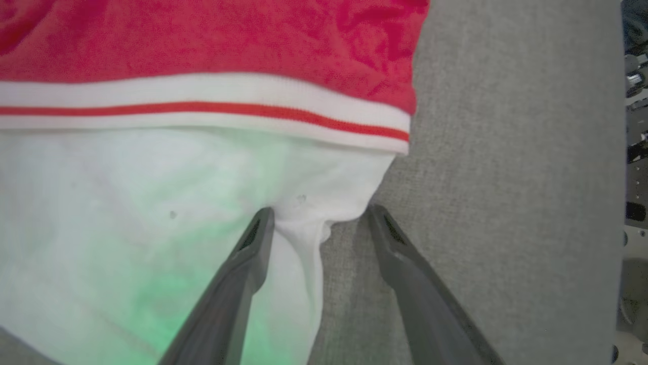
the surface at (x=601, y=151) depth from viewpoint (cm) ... 10
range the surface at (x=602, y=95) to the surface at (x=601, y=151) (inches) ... 1
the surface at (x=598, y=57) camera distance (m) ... 0.10
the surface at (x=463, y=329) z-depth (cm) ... 6
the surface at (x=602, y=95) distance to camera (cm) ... 10
